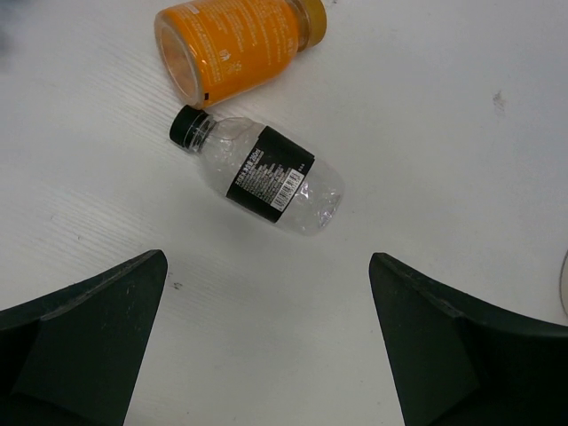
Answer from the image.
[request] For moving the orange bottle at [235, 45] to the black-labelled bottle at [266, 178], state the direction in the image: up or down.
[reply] down
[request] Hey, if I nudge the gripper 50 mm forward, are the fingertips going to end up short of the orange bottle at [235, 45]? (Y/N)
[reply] Y
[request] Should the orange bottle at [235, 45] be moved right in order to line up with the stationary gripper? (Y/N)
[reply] Y
